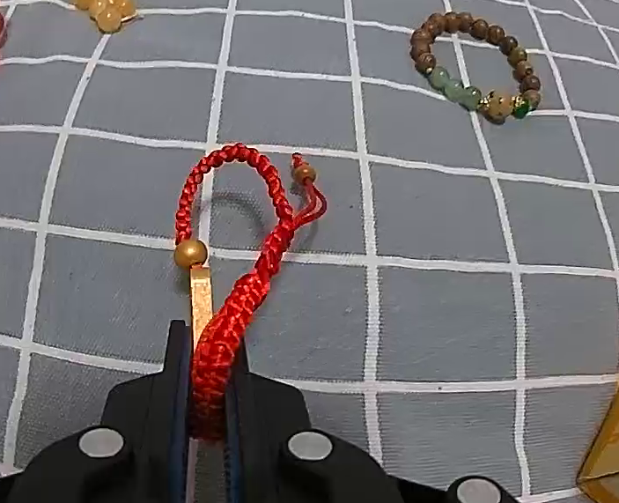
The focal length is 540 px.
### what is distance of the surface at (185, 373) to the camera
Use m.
0.100 m

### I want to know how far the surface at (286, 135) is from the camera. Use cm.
17.6 cm

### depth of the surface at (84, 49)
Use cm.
18.5 cm

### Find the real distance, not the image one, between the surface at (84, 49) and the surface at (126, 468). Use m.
0.169 m

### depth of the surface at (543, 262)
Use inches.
6.8 in

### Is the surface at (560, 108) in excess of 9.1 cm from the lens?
yes

